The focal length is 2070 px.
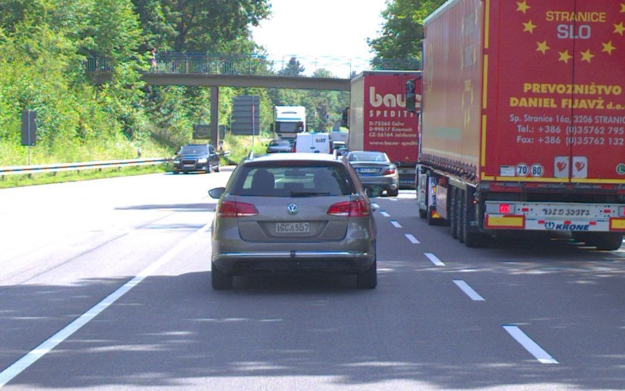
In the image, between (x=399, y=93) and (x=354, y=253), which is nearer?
(x=354, y=253)

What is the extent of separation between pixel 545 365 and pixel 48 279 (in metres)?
10.3

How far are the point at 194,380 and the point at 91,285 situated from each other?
9162 millimetres

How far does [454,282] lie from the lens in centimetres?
2329

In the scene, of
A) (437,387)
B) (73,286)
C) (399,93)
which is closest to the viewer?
(437,387)

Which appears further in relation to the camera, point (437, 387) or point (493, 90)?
point (493, 90)

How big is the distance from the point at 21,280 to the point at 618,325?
8.51 m

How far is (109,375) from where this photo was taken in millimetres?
14156

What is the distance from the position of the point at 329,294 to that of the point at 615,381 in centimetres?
793

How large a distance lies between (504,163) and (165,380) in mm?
15135

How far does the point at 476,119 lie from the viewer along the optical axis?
3312 cm

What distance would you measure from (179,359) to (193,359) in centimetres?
10

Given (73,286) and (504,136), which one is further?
(504,136)

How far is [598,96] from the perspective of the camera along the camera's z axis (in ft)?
92.7

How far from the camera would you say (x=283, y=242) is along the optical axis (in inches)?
818

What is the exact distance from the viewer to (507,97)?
2824 cm

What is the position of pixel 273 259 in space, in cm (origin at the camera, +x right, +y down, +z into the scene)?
(-39, 63, 2072)

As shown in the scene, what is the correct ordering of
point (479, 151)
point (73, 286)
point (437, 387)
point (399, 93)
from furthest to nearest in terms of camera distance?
point (399, 93), point (479, 151), point (73, 286), point (437, 387)

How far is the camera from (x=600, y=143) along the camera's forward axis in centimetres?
2828

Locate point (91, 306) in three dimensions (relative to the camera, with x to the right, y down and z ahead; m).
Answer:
(-2.15, 1.07, 20.13)

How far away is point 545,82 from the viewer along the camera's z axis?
2824 centimetres

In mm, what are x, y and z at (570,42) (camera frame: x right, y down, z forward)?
(3537, -2081, 28234)

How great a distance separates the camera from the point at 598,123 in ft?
92.7
